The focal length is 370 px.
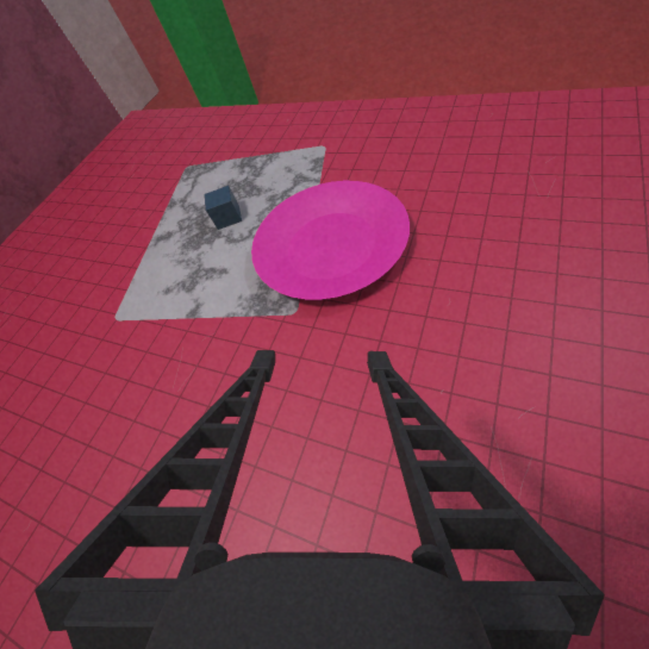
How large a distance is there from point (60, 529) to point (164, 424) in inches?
5.23

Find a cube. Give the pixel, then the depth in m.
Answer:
(223, 207), 0.521 m

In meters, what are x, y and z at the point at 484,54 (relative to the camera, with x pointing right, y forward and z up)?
(0.800, 1.843, 1.356)

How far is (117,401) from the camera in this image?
0.424 meters

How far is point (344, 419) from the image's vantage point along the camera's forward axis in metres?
0.354

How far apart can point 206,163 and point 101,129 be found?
41.4cm

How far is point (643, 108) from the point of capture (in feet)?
1.594

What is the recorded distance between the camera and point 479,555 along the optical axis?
0.907ft

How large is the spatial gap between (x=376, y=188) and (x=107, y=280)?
41.3cm

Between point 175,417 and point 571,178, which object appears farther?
point 571,178

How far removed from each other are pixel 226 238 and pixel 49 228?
1.250ft

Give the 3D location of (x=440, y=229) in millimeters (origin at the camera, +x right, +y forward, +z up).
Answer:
(143, 454, 118)

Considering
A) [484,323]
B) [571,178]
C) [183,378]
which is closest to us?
[484,323]

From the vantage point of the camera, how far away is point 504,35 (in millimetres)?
1896

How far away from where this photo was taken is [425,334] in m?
0.383

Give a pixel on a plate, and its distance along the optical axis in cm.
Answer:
(330,239), 48.0 cm

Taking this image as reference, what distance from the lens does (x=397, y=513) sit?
0.303 metres

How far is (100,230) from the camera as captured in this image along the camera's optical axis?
62.0 centimetres

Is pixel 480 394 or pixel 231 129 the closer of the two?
pixel 480 394
